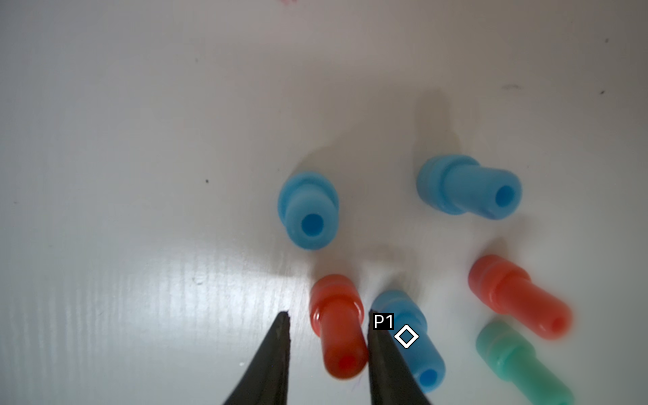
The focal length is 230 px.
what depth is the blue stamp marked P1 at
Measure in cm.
10.2
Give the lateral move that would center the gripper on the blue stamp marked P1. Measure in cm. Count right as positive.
3.4
